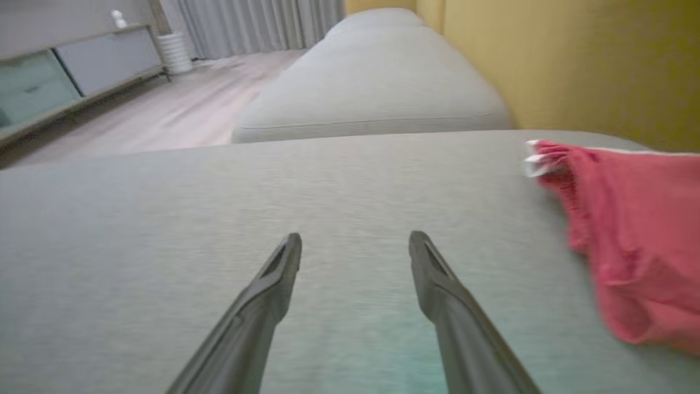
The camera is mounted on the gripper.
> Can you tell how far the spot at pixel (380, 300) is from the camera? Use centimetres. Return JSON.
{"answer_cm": 15.4}
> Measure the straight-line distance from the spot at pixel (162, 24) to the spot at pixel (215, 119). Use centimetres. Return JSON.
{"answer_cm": 191.4}
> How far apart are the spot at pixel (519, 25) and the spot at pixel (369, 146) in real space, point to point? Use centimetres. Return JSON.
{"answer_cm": 45.0}
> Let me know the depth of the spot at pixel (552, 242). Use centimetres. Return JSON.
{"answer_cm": 17.6}
